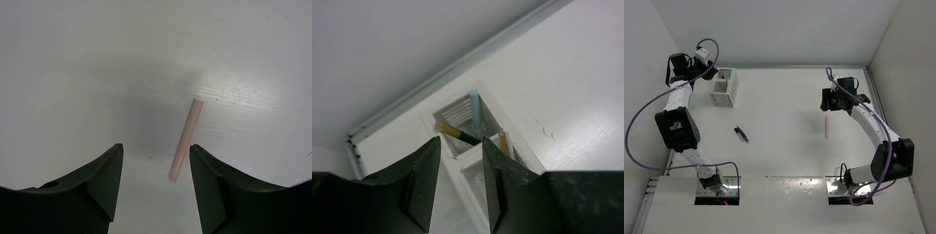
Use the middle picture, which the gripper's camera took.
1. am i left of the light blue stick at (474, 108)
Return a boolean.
true
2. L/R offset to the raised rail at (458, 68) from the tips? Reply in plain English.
Roughly 1.8 cm to the left.
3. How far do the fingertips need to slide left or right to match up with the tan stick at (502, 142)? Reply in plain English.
Roughly 4.8 cm to the right for the tan stick at (502, 142).
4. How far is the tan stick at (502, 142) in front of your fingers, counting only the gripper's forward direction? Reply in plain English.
4.5 cm from the fingertips.
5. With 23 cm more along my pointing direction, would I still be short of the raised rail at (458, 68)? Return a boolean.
true
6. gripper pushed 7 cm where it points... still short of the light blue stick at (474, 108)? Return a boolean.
true
